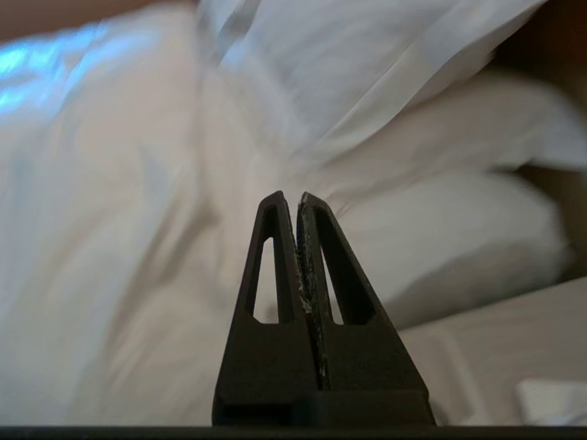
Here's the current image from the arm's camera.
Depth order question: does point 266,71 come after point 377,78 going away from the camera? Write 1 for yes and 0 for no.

1

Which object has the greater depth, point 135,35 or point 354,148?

point 135,35

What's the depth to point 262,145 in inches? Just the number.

27.6

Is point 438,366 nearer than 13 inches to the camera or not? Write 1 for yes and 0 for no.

0

